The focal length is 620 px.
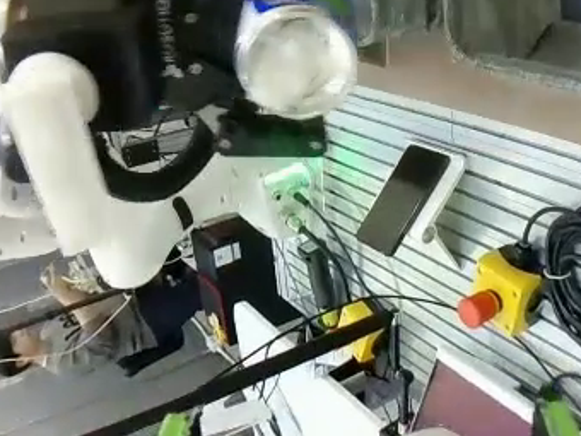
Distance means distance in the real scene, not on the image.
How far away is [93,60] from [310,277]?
870 millimetres

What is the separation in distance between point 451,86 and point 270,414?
892mm

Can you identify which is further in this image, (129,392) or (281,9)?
(129,392)

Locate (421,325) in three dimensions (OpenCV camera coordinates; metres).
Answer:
(0.197, 0.163, 0.908)

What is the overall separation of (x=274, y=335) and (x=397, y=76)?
0.686 meters

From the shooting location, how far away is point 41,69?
227 millimetres

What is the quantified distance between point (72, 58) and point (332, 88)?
0.114 m

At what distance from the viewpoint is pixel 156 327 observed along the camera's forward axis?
2.979 meters

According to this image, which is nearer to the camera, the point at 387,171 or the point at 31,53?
the point at 31,53

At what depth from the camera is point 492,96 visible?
502mm

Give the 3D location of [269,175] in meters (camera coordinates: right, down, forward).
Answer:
(-0.037, -0.072, 1.042)

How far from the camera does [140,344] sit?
309.4cm

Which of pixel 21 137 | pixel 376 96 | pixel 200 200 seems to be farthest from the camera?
pixel 200 200

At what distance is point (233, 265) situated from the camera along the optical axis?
2370 millimetres

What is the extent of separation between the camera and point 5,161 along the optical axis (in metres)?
0.249

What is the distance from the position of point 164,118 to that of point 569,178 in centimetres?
48.0

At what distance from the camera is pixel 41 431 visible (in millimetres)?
3625

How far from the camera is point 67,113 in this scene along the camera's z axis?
22.8 cm

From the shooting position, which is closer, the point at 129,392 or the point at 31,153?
the point at 31,153

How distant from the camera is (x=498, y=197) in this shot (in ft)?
2.332

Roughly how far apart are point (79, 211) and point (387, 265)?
29.74 inches

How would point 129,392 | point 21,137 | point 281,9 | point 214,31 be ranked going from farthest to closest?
point 129,392, point 214,31, point 281,9, point 21,137

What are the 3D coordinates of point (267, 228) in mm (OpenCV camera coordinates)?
(-41, 18, 1080)
